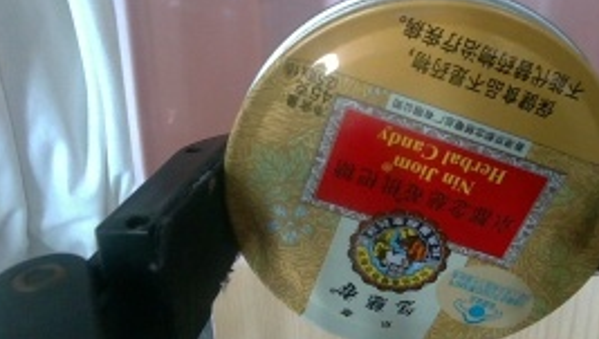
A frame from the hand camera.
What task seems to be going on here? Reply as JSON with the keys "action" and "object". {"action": "grasping or holding", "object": "round gold tin"}
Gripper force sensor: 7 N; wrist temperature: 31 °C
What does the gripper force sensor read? The gripper force sensor reads 7 N.
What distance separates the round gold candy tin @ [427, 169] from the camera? around 3.0 inches
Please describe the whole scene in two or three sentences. A round gold tin with a red label fills much of the right side of the view, with its printing upside down. Black gripper parts reach in from the lower left beside it. Behind them are white fabric, a pinkish surface and some light wood.
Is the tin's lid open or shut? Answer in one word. Shut
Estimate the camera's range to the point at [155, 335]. around 2.9 inches
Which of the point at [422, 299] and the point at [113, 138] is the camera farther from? the point at [113, 138]
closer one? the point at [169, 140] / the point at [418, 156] the point at [418, 156]
